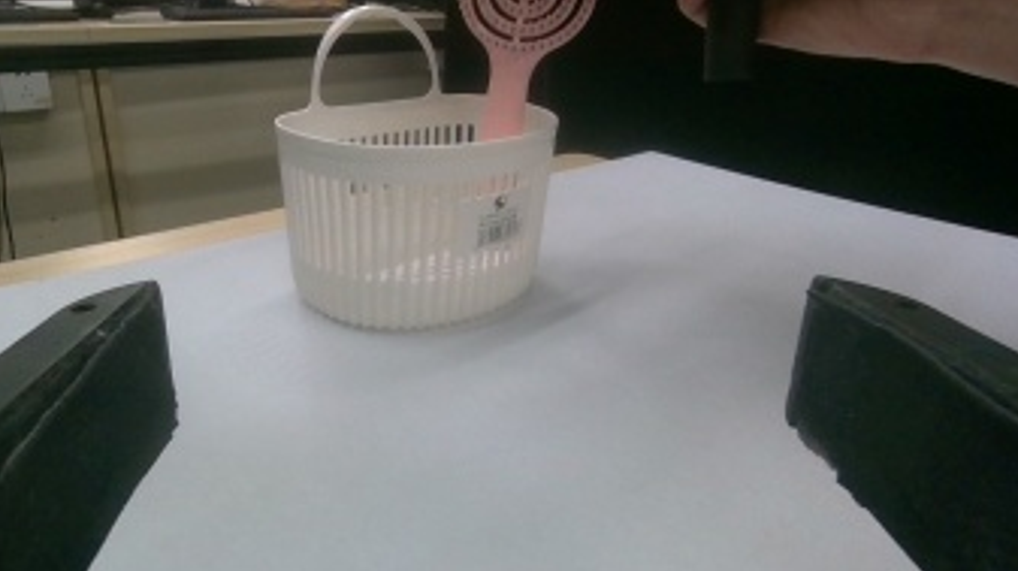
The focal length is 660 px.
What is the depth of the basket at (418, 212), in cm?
34.3
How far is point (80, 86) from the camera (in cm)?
133.5
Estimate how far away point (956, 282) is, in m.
0.416
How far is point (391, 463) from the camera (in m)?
0.252
